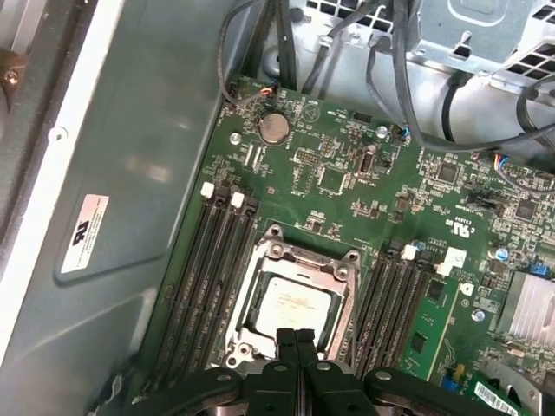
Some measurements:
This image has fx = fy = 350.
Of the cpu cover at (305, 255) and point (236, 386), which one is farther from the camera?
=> the cpu cover at (305, 255)
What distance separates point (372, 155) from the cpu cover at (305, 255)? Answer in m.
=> about 0.078 m
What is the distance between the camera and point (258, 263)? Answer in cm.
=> about 23.3 cm
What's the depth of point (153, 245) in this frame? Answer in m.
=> about 0.202 m
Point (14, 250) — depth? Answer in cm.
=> about 8.9 cm
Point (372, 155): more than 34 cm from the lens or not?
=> no
